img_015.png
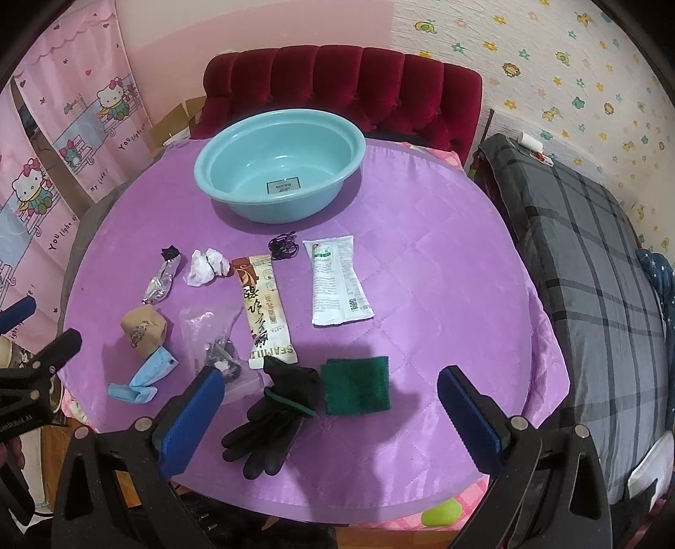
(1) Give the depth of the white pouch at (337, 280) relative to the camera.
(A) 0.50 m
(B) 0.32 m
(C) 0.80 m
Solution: B
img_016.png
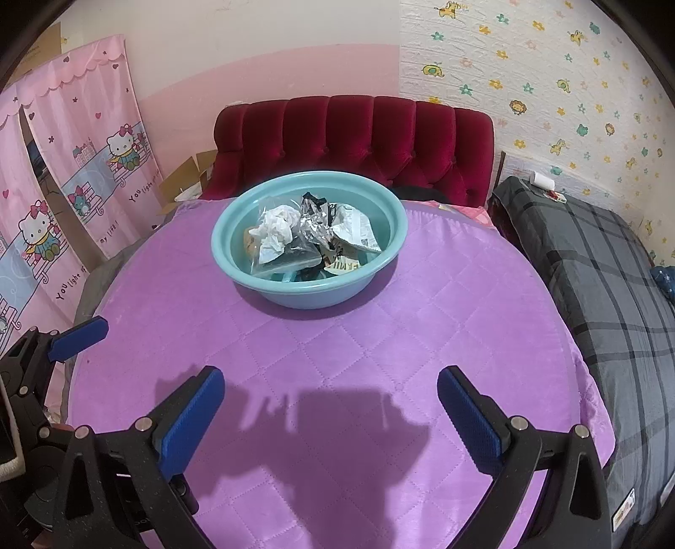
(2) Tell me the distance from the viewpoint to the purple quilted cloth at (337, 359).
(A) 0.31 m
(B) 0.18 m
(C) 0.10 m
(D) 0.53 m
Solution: A
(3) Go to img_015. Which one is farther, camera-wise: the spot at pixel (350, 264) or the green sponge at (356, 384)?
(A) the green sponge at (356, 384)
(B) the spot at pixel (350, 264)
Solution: B
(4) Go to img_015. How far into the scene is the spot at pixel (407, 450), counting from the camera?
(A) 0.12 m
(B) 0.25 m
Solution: B
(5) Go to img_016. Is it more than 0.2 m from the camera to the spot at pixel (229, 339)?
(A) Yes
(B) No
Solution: A
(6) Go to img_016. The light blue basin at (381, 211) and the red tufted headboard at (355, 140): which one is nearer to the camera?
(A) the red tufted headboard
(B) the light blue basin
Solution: B
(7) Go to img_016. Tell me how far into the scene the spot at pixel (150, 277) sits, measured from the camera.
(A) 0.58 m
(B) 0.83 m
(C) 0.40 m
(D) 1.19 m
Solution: C
